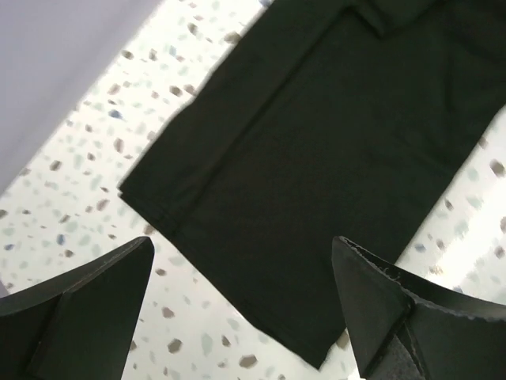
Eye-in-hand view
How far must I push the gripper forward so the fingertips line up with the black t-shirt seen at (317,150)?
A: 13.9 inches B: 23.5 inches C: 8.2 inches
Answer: C
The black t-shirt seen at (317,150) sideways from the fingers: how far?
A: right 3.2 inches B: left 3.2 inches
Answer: A
